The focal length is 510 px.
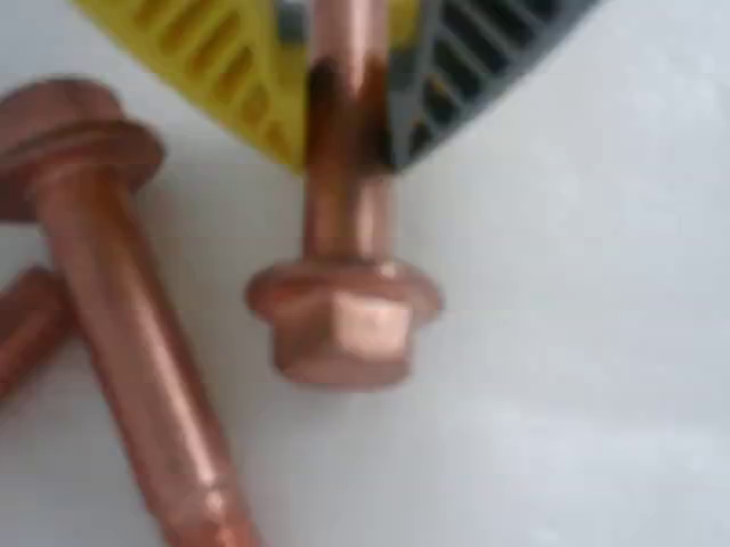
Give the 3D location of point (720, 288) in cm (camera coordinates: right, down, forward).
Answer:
(9.5, 0.4, 13.8)

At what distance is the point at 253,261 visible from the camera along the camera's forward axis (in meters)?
0.152

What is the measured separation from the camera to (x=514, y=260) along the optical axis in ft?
0.471

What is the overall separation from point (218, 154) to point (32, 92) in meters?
0.049

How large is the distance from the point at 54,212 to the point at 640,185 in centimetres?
15.0

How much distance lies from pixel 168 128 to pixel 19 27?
54 mm

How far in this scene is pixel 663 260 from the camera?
13.9cm

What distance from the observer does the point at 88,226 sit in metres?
0.126

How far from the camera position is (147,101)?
5.92 inches

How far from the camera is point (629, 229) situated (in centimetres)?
14.0

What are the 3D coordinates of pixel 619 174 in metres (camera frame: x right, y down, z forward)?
(0.068, -0.026, 0.138)

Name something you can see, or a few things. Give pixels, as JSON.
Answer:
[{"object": "bolts", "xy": [341, 320]}, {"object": "loose bolt", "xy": [126, 309]}]

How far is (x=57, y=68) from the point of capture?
0.499 ft

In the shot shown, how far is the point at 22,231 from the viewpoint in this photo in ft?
0.509
